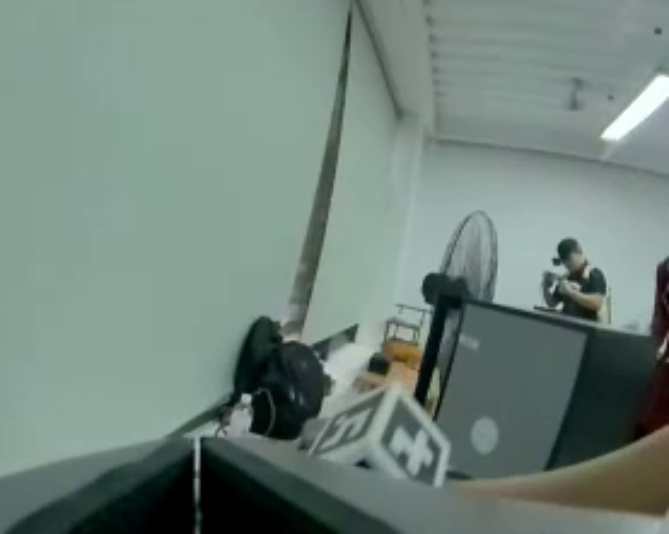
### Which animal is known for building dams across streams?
The beaver is known for building dams across streams.

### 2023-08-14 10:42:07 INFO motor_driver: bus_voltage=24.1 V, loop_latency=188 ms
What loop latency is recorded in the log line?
188 ms

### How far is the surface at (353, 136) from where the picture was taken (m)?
roughly 1.99 meters

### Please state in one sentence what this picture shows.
The picture shows a tilted view of a room containing a patterned cube, a fan, a dark grey panel and a person in the background.

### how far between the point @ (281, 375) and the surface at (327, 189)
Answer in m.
roughly 0.87 meters

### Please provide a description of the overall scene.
The photo shows a tilted view of an indoor room with pale walls and a lit ceiling light. A cube with white markings, a dark grey panel and a fan are visible, along with black items near the wall on the left. A person in dark clothing and a dark cap is in the background.

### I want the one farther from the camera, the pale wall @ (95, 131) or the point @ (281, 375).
the point @ (281, 375)

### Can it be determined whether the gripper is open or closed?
It is not clear from this view.

